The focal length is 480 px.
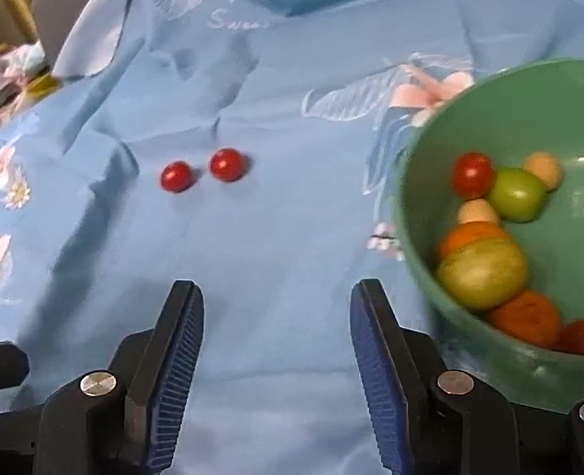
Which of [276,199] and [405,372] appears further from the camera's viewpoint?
[276,199]

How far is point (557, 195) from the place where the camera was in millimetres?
278

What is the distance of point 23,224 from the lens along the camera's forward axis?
45.9 centimetres

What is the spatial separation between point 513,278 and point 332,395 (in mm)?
99

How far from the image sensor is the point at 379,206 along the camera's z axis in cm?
33.3

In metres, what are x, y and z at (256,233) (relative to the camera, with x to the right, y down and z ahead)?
(-0.026, -0.003, 0.359)

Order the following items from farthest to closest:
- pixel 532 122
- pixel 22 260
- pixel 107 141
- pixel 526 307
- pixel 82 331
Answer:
pixel 107 141, pixel 22 260, pixel 82 331, pixel 532 122, pixel 526 307

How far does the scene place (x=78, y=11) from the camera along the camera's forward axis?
678mm

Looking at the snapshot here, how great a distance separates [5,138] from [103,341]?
0.486m

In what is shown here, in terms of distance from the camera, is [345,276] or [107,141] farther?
[107,141]

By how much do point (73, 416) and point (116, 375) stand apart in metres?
0.014

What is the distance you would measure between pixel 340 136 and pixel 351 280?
0.150 meters

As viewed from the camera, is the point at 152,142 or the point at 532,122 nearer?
the point at 532,122

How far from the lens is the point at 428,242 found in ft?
0.834

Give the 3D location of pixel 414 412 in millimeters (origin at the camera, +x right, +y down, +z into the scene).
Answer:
(21, 31, 78)

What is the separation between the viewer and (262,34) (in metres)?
0.593

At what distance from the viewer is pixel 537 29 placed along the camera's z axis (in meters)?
0.402

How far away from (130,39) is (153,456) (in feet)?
2.365

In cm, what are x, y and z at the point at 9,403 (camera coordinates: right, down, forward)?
(-18.8, 12.0, 27.5)

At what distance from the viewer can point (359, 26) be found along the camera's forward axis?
1.735 ft

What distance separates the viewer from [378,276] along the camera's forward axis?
265 mm

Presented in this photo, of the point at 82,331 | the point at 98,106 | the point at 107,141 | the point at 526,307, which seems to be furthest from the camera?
the point at 98,106

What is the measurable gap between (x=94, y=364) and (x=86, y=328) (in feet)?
0.123
